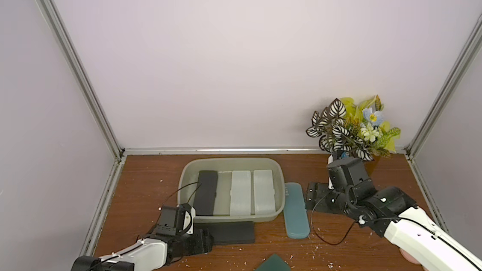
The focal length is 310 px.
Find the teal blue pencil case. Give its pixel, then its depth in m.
(296, 211), 1.040 m
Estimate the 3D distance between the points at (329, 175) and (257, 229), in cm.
45.8
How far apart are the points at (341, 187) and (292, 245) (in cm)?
42.5
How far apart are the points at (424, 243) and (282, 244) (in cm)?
53.5
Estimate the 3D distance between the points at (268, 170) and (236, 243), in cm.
30.4
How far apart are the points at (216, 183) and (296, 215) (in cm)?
31.5
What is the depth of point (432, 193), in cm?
116.2
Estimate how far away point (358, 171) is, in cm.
58.0
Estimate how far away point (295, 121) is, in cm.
115.1
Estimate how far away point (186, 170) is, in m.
1.106
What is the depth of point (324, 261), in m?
0.940
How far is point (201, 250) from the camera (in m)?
0.849
